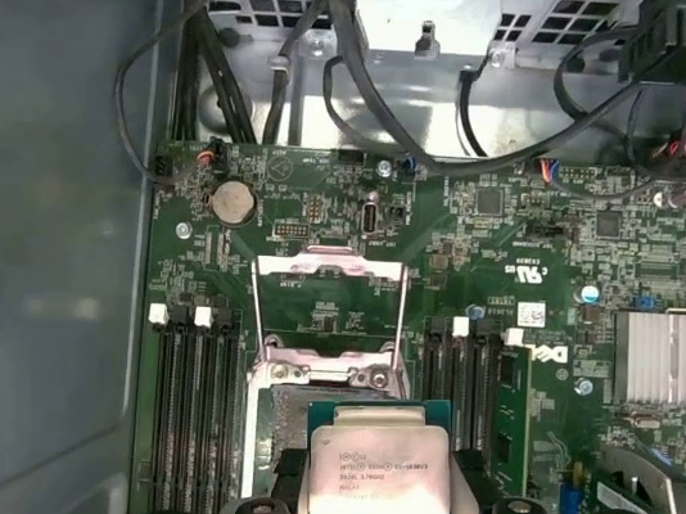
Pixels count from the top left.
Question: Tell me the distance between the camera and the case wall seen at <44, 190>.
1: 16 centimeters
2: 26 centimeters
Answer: 1: 16 centimeters

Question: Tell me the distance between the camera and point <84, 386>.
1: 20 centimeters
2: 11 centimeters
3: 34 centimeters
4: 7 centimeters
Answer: 1: 20 centimeters

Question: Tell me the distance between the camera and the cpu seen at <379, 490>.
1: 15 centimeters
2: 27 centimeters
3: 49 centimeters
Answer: 1: 15 centimeters

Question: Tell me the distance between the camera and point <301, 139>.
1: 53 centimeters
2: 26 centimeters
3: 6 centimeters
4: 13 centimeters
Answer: 2: 26 centimeters

